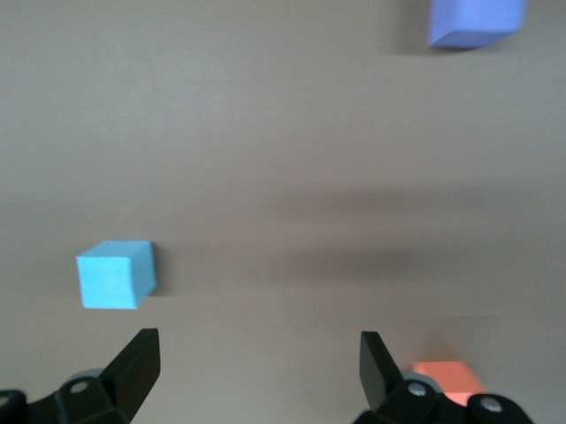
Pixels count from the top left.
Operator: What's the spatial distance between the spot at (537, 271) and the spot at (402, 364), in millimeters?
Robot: 207 mm.
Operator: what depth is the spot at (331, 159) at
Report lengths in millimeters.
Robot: 399 mm.
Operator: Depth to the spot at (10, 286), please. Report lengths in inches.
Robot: 17.4 in.
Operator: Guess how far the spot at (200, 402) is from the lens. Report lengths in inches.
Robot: 18.8 in.
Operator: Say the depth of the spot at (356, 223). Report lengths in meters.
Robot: 0.416 m.
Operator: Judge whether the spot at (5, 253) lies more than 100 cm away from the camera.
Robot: No.
